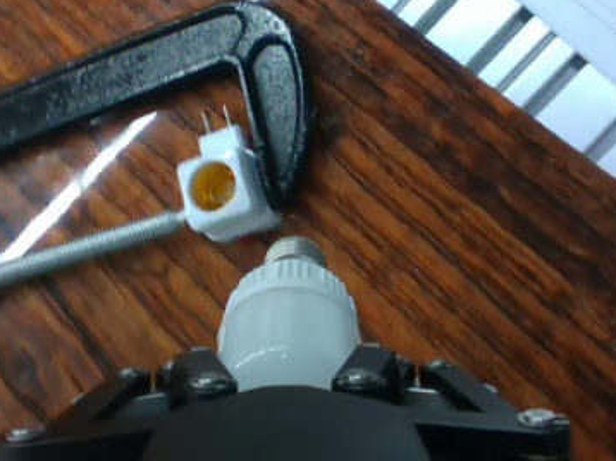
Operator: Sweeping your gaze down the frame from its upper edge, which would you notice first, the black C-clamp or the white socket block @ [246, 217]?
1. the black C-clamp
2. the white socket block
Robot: 1. the black C-clamp
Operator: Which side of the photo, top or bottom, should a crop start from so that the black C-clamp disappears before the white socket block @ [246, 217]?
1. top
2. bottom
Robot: 1. top
